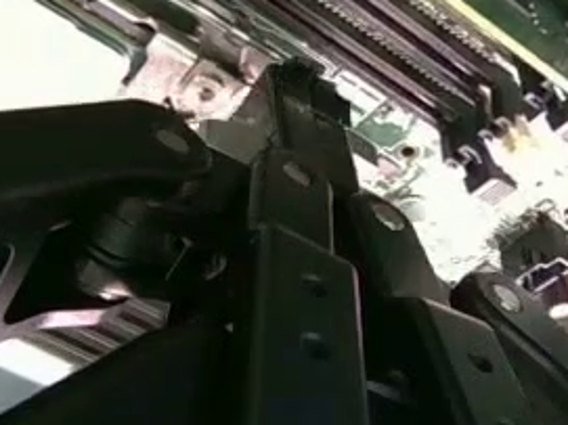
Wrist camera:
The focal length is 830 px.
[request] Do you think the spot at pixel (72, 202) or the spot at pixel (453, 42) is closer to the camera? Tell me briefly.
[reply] The nearer one is the spot at pixel (72, 202).
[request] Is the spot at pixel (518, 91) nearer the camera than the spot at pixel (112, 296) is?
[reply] No.
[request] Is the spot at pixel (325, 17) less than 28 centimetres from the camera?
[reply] Yes.
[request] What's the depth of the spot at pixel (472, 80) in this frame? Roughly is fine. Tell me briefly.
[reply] The camera is 16 centimetres from the spot at pixel (472, 80).
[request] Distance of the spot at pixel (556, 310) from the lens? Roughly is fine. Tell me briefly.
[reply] Depth: 20 centimetres.
